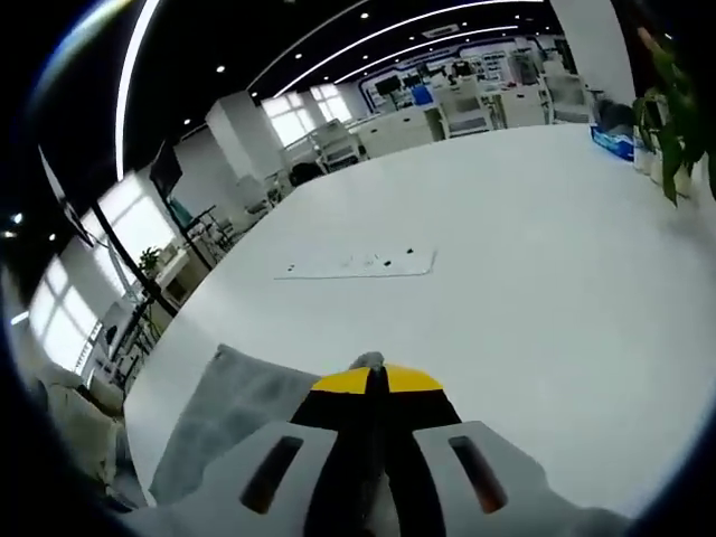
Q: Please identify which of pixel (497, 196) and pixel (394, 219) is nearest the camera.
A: pixel (497, 196)
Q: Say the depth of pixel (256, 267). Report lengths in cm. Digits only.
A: 50.7
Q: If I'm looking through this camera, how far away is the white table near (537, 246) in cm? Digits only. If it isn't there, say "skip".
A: 21.7
